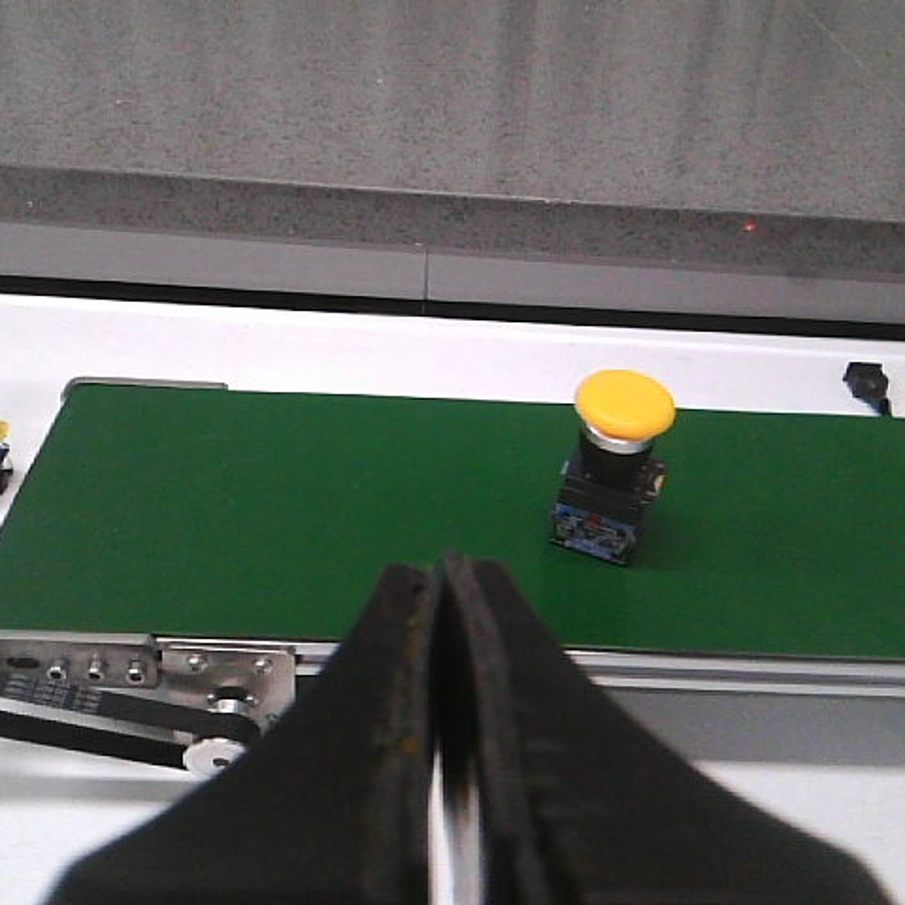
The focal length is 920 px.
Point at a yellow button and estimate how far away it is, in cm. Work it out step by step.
Pixel: (625, 404)
Endpoints: (575, 405), (674, 405)
Apparent size = 674 - 575 = 99 px
True size ~ 3.6 cm
Distance from the camera = focal length * true size / apparent size = 920 * 3.6 / 99 = 33.5 cm
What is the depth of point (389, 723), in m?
0.078
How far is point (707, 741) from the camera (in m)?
0.405
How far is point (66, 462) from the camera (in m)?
0.415
